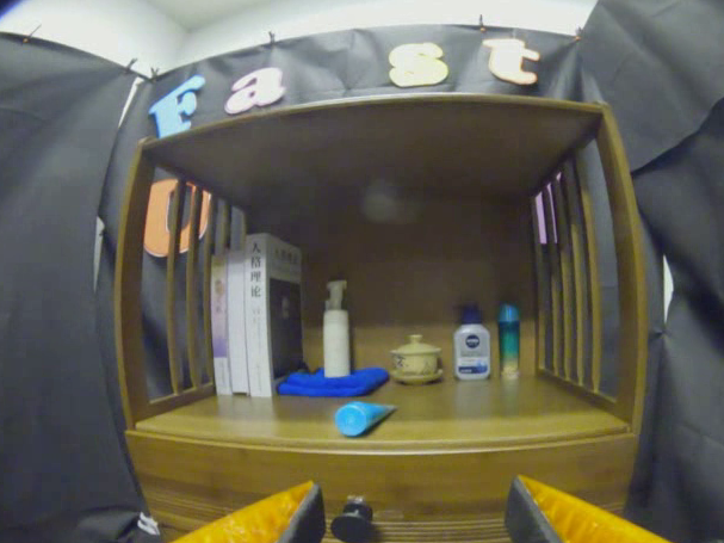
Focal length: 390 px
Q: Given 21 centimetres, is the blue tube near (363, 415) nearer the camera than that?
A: Nope.
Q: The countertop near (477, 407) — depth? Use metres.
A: 0.411 metres.
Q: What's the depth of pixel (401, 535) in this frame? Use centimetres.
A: Close to 27.4 centimetres.
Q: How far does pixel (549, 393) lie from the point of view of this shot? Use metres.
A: Looks like 0.446 metres.
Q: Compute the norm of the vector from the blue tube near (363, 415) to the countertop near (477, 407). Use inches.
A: 6.5 inches or so.
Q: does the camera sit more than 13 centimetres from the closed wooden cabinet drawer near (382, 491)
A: Yep.
